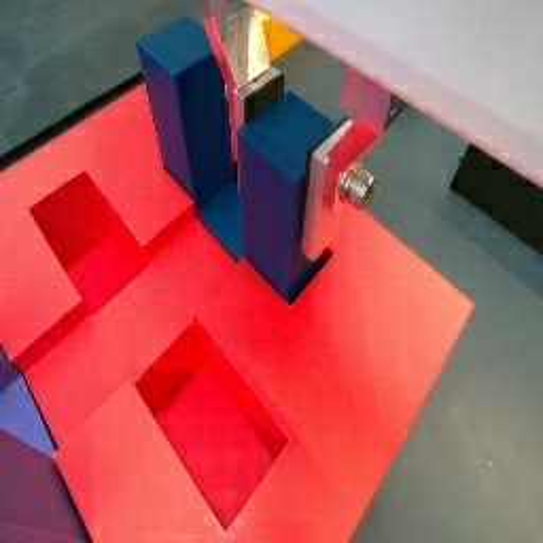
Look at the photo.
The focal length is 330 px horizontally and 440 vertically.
quick q: pixel (x=34, y=153) farther from cam than pixel (x=302, y=96)? Reply YES or NO.
NO
In three-dimensional space, how far apart are pixel (x=34, y=153) and pixel (x=117, y=272)? Roughly is fine.
7 cm
Distance of pixel (x=340, y=503) relative to pixel (x=302, y=96)? Roughly is fine.
28 cm
